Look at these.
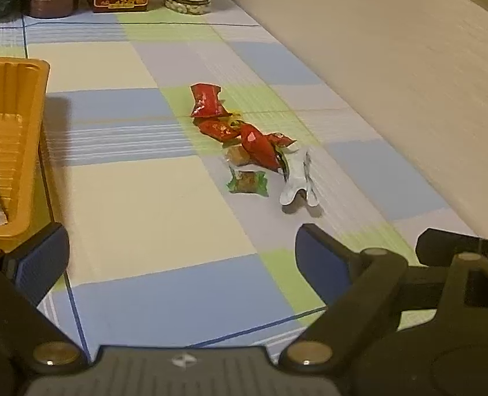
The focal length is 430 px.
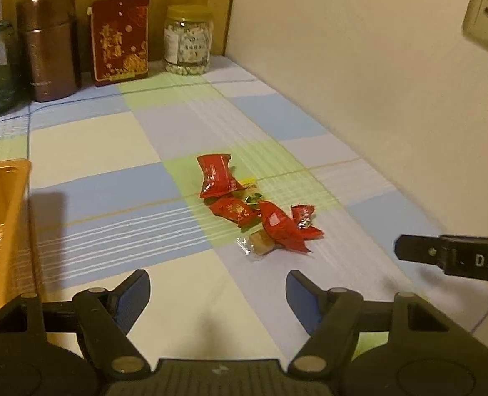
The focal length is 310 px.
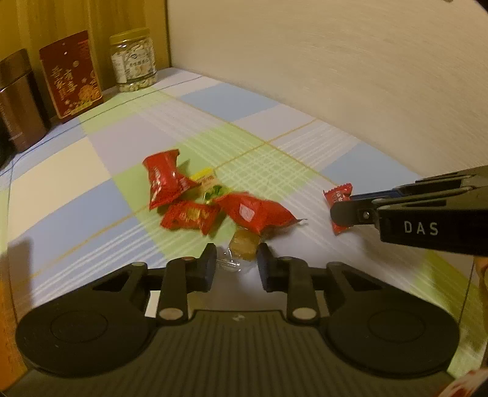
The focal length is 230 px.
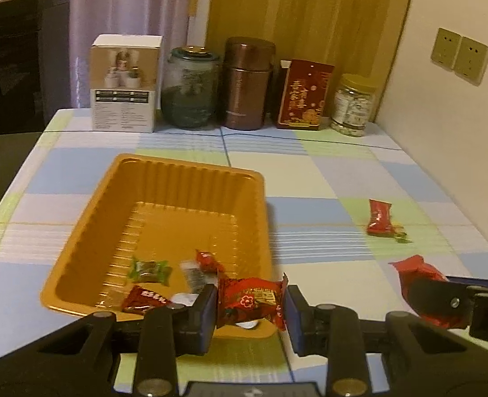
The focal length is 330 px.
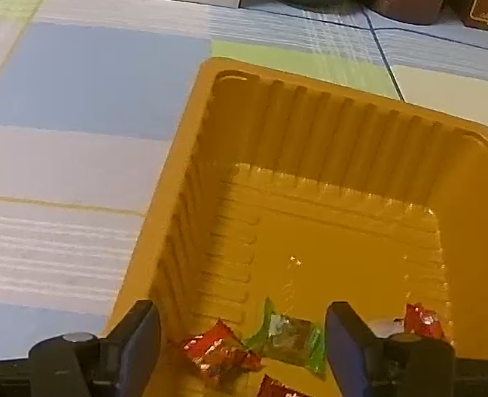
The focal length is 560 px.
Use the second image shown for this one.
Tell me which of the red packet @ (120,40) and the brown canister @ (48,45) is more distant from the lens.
the red packet

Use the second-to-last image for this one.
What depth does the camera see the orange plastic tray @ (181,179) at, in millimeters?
466 mm

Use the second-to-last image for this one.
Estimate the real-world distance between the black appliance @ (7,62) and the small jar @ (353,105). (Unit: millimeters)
884 mm

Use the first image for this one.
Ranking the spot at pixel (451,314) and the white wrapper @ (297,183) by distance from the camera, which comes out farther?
the white wrapper @ (297,183)

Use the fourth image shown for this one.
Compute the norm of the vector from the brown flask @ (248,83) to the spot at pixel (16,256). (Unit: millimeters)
540 mm

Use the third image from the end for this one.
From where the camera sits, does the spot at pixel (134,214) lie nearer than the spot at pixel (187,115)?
yep

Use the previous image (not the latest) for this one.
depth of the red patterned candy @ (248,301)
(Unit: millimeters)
146 mm

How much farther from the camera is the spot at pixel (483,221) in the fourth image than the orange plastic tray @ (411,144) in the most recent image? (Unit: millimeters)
167 mm

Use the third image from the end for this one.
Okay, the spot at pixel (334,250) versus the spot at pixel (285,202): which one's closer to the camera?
the spot at pixel (334,250)

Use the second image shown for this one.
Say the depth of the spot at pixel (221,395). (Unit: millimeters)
51 mm

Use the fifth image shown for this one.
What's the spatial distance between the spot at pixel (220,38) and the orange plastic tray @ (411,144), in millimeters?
220 mm

